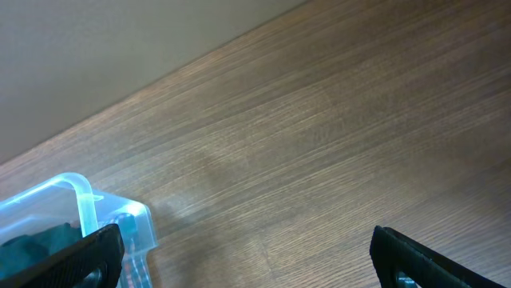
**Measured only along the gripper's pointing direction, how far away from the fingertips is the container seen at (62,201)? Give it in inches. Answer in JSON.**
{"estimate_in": 6}

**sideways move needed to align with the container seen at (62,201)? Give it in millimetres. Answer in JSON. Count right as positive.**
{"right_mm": -211}

